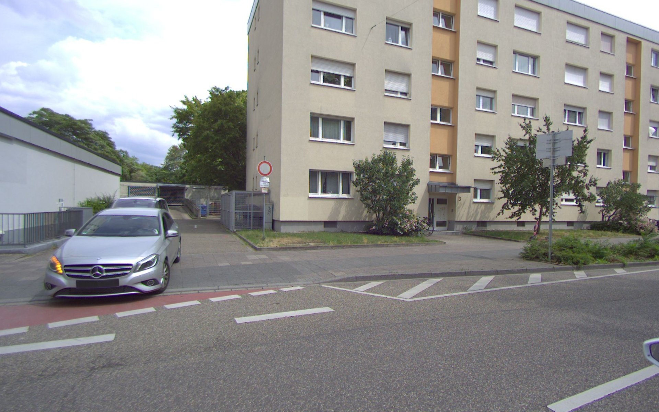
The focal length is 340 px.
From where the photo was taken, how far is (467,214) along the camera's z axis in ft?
68.8

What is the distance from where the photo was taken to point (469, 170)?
68.8ft

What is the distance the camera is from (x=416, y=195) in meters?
19.5

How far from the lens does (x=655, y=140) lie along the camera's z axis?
2839 centimetres

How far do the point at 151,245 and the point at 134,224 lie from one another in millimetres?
1915

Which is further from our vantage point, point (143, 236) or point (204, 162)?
point (204, 162)

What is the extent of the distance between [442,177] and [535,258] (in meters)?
10.7

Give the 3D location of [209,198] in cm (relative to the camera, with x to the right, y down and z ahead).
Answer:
(-1551, -118, 4274)

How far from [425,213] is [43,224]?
17142mm

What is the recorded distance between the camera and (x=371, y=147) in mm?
18371

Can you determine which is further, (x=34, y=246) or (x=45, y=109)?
(x=45, y=109)

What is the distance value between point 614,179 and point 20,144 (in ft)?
112

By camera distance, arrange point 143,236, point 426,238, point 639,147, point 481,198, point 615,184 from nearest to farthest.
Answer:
point 143,236 → point 426,238 → point 481,198 → point 615,184 → point 639,147

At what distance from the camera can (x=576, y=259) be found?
9952 mm

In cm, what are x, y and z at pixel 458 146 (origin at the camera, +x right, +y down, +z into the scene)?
(766, -363, 2055)

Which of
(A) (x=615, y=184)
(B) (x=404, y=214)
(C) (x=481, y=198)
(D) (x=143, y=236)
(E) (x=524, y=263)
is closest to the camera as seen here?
(D) (x=143, y=236)

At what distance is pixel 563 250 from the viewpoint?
10.3 meters

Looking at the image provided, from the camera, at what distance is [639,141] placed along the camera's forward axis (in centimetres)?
2759

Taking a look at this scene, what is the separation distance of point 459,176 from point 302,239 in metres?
12.0

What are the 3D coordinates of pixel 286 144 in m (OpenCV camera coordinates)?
(-2.25, -3.01, 16.55)

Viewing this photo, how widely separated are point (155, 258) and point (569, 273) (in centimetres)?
940

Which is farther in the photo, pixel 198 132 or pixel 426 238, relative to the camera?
pixel 198 132

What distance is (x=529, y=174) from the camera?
17.2 metres
